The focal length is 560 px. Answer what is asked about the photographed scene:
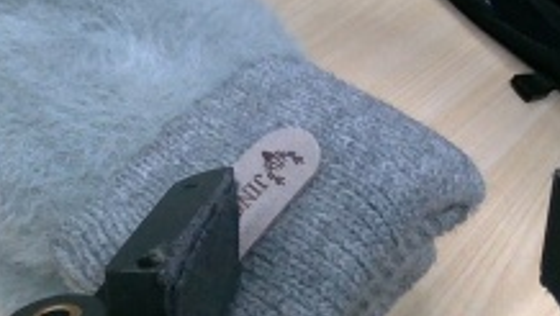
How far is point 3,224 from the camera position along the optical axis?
13.7 cm

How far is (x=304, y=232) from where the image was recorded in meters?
0.106

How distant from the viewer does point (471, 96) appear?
0.227 m

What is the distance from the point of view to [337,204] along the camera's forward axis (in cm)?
11.5

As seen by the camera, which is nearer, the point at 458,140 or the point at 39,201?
the point at 39,201

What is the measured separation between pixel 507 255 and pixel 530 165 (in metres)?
0.044

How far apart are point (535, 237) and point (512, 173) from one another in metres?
0.028

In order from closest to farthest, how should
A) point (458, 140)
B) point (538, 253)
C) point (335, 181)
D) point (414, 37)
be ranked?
point (335, 181), point (538, 253), point (458, 140), point (414, 37)

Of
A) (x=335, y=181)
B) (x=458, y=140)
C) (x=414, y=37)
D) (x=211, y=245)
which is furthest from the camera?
(x=414, y=37)

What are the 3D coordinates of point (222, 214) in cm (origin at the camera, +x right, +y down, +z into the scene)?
(-0.9, 0.9, 9.1)

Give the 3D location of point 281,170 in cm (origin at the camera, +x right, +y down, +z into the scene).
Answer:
(0.1, 0.3, 11.3)

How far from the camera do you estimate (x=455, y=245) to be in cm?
18.1

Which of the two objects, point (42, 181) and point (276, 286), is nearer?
point (276, 286)

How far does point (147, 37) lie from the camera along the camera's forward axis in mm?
164

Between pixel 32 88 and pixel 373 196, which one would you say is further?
pixel 32 88

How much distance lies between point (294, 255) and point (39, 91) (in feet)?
0.293

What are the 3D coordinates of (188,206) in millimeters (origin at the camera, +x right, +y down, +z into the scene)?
(-14, 8, 87)

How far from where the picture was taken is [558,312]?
0.167 m

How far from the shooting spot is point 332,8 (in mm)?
255

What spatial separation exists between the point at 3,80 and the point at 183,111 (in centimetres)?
5.7

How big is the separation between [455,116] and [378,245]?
11.5cm

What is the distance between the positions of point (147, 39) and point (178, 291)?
0.108 m

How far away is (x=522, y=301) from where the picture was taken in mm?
169
